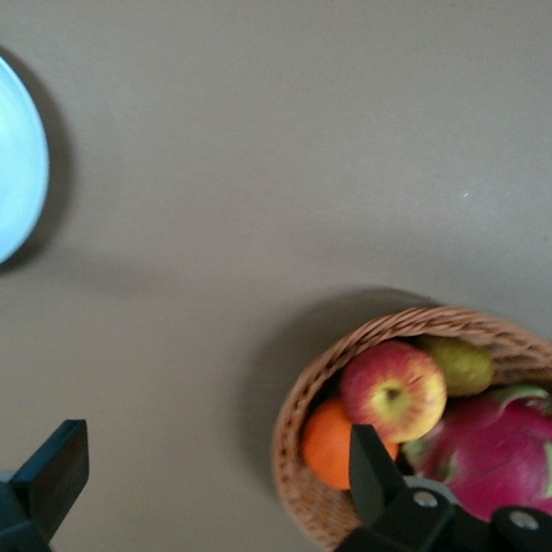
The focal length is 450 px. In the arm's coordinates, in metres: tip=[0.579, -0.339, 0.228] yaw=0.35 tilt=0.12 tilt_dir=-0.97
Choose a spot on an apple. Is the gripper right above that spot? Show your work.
Apple: at (393, 382)
Going straight down, the gripper lands at: (227, 298)
Gap right in the picture ≈ 0.116 m
Gap up in the picture ≈ -0.039 m
Picture right, in the arm's axes = (cos(yaw), sin(yaw)) = (cos(0.35), sin(0.35)) = (0.939, 0.343)
Picture up, in the arm's axes = (-sin(yaw), cos(yaw)) = (-0.343, 0.939)
Move = gap right * picture right + gap up * picture up = 0.116 * (0.939, 0.343) + (-0.039) * (-0.343, 0.939) = (0.122, 0.003) m
Goal = tip + move = (0.579, -0.339) + (0.122, 0.003) = (0.701, -0.336) m
Length of the move = sqrt(0.122^2 + 0.003^2) = 0.122 m
Lined up (within 0.02 m)? 0.122 >= 0.02, so no
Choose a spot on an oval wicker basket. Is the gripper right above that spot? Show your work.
Oval wicker basket: at (526, 359)
Going straight down, the gripper lands at: (227, 298)
Gap right in the picture ≈ 0.237 m
Gap up in the picture ≈ -0.044 m
Picture right, in the arm's axes = (cos(yaw), sin(yaw)) = (cos(0.35), sin(0.35)) = (0.939, 0.343)
Picture up, in the arm's axes = (-sin(yaw), cos(yaw)) = (-0.343, 0.939)
Move = gap right * picture right + gap up * picture up = 0.237 * (0.939, 0.343) + (-0.044) * (-0.343, 0.939) = (0.238, 0.040) m
Goal = tip + move = (0.579, -0.339) + (0.238, 0.040) = (0.817, -0.299) m
Length of the move = sqrt(0.238^2 + 0.040^2) = 0.241 m
Lined up (within 0.02 m)? 0.241 >= 0.02, so no
